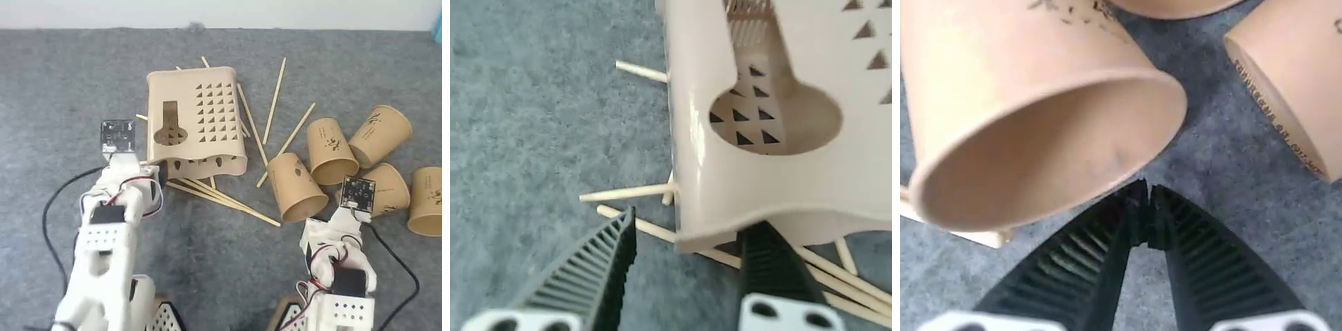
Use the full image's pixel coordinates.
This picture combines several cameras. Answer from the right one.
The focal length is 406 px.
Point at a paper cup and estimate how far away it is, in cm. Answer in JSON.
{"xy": [1032, 85], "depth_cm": 8.1}
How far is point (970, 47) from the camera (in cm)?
8.9
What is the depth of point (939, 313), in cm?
14.6
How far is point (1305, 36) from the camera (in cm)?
10.0
